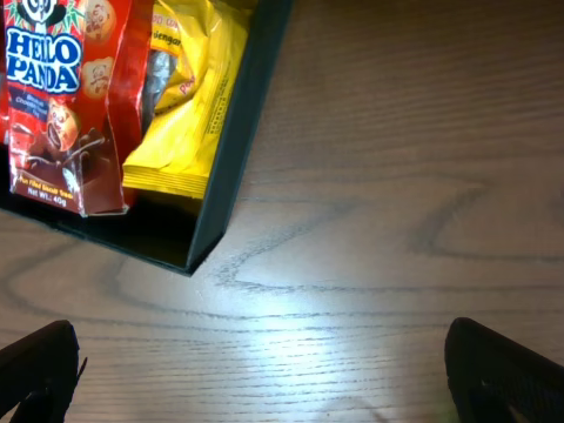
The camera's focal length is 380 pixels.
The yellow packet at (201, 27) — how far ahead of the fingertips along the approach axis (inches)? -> 5.1 inches
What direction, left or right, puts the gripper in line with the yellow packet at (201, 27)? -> left
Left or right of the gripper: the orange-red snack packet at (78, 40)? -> left
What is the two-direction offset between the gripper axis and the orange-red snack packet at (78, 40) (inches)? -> left: 3.3 inches; up: 2.7 inches
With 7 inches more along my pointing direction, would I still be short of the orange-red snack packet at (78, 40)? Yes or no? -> no
